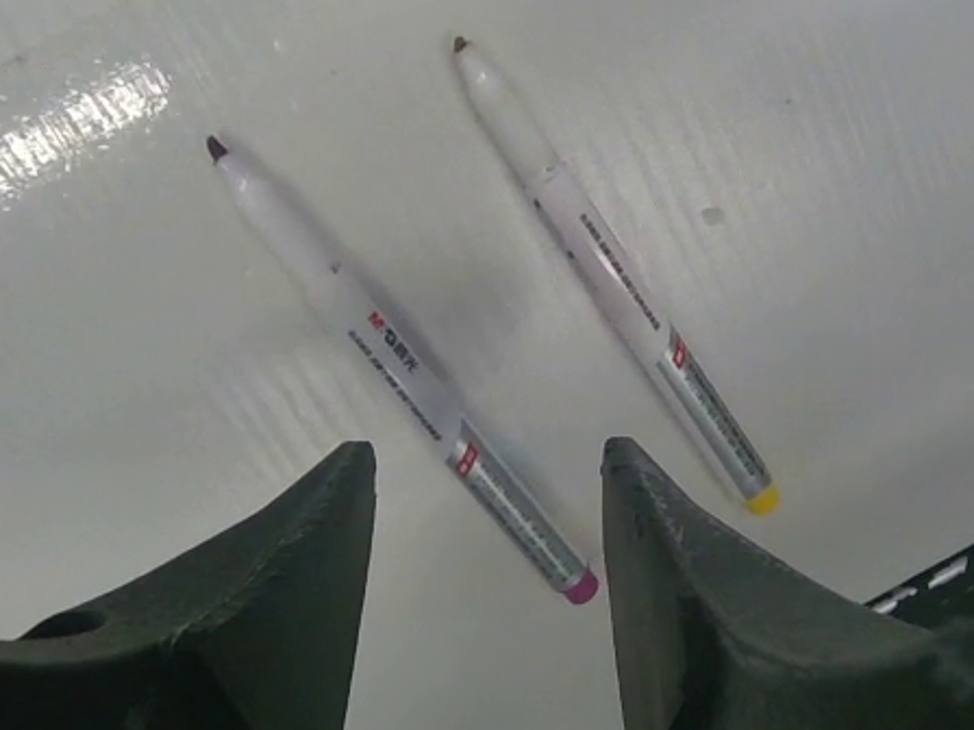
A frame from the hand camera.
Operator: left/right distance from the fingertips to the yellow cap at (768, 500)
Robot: Right: 0.06m.
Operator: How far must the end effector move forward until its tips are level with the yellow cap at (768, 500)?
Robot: 0.02m.
